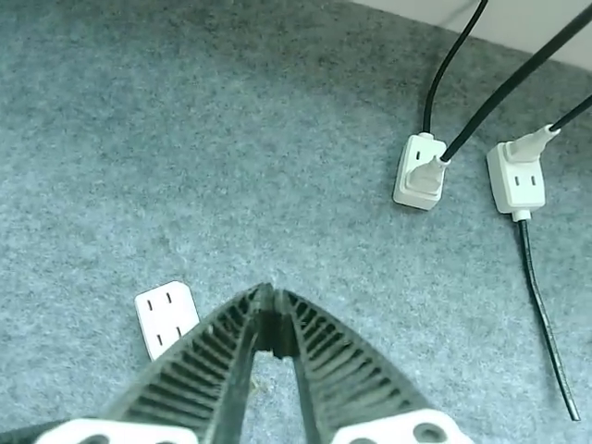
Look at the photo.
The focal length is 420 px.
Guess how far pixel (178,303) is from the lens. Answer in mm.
237 millimetres
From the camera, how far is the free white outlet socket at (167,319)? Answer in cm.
23 centimetres
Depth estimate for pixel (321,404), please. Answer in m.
0.08 metres
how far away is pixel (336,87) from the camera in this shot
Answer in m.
0.31 metres
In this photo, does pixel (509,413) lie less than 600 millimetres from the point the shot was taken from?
yes
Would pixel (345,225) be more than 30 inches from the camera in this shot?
no
